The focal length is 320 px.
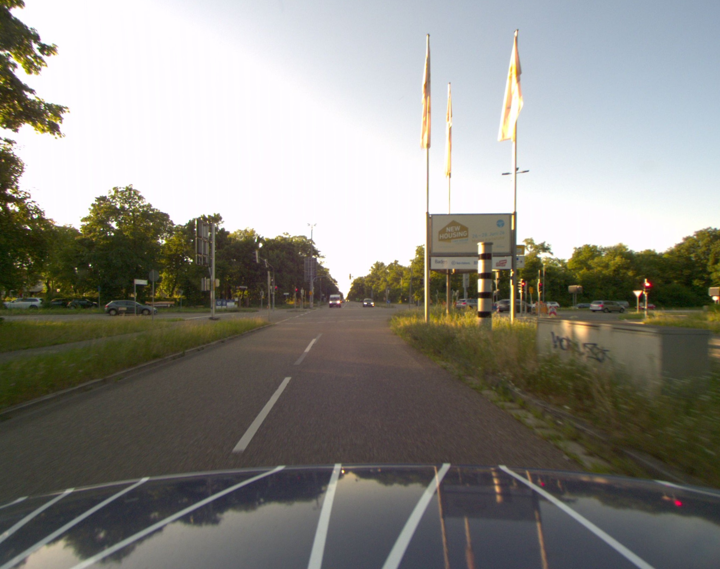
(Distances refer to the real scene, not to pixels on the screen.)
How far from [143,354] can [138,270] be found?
4613 cm

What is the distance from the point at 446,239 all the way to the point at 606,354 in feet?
27.9

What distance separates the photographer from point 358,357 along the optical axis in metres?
8.60

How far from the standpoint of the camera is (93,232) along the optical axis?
3990 centimetres

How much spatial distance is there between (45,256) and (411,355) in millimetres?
16353

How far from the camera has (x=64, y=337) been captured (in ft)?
36.4

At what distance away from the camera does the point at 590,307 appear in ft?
157

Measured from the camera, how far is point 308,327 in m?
17.9

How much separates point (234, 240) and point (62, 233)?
60678mm

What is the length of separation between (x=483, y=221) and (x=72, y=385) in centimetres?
1276

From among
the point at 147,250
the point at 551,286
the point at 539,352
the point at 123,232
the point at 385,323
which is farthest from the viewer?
the point at 551,286

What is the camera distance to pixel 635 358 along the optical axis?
3.85 m

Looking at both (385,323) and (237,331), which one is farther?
(385,323)

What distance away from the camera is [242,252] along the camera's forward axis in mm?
62338

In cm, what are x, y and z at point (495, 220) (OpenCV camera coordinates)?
(499, -235, 1248)

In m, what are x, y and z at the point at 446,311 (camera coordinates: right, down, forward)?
(3.99, 1.31, 15.22)

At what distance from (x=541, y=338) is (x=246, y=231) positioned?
78.7m

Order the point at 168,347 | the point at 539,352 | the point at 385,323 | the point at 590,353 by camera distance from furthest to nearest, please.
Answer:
1. the point at 385,323
2. the point at 168,347
3. the point at 539,352
4. the point at 590,353

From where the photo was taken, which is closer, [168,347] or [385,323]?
[168,347]

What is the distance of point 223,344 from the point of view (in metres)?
11.6

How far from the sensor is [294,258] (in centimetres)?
7889

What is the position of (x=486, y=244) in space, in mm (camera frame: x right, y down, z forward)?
(4687, -1449, 12432)

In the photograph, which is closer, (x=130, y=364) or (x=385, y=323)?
(x=130, y=364)
